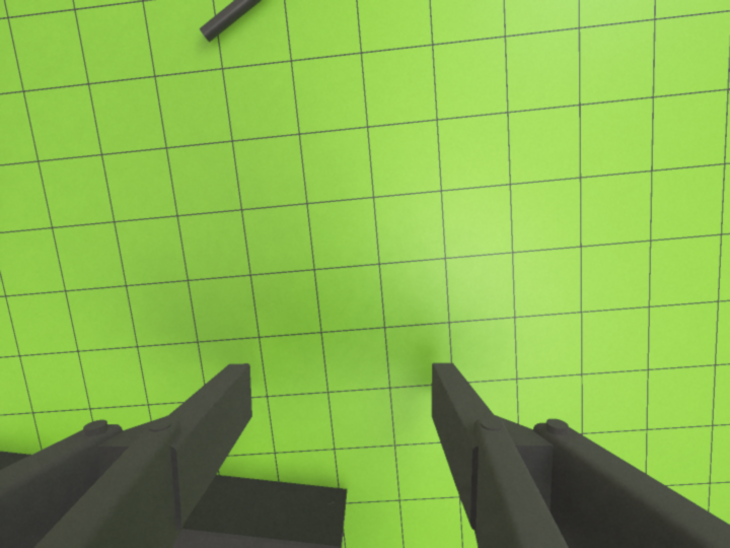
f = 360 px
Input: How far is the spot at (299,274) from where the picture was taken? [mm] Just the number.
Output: 142
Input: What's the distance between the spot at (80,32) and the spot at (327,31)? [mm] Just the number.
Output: 91
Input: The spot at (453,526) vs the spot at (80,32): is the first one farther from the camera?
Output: Yes
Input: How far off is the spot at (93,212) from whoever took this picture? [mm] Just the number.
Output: 142
